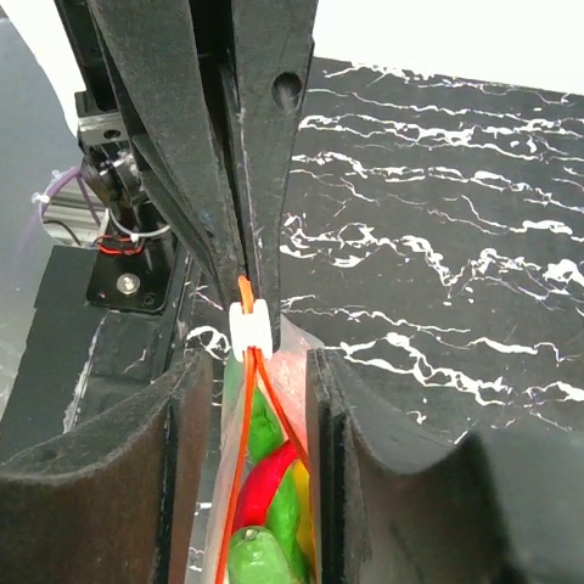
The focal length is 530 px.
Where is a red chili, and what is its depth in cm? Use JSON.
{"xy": [262, 481], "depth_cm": 25.5}
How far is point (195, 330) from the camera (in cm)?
45.6
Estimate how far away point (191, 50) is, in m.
0.120
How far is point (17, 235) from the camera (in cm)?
48.3
